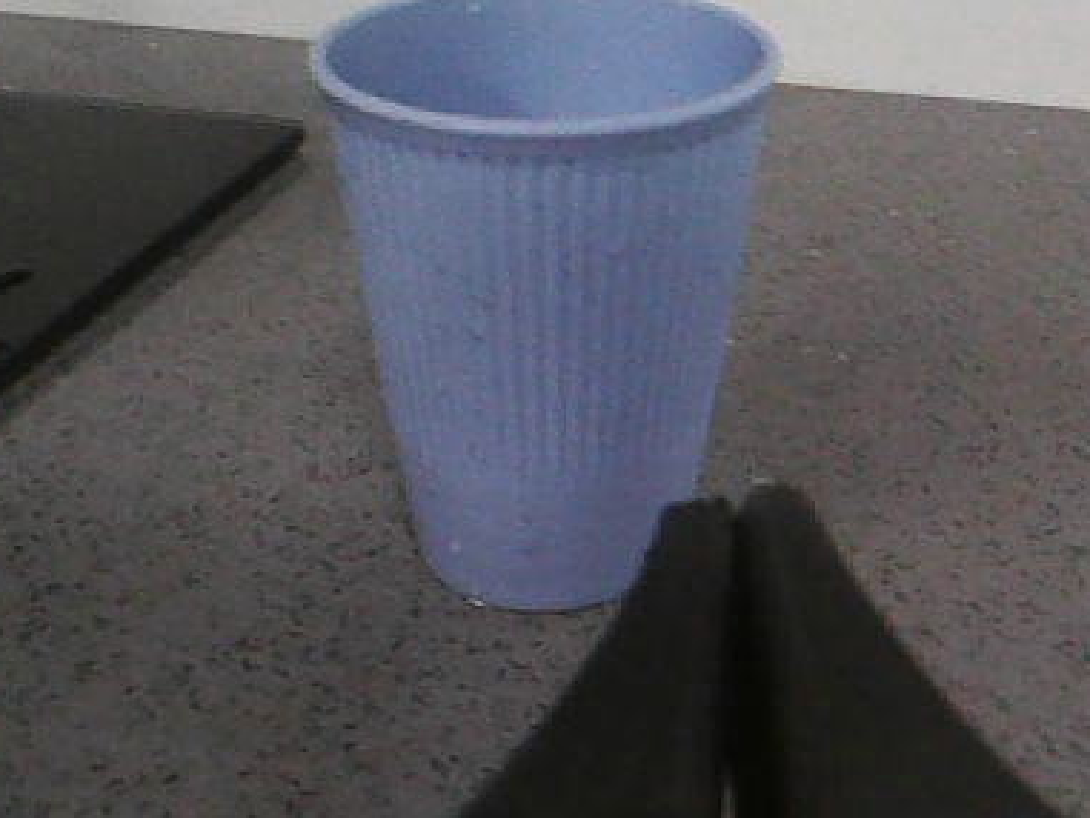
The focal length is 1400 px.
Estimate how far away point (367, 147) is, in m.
0.226
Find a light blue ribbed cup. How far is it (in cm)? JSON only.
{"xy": [550, 141], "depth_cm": 21.4}
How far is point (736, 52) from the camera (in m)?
0.265
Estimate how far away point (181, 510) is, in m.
0.297
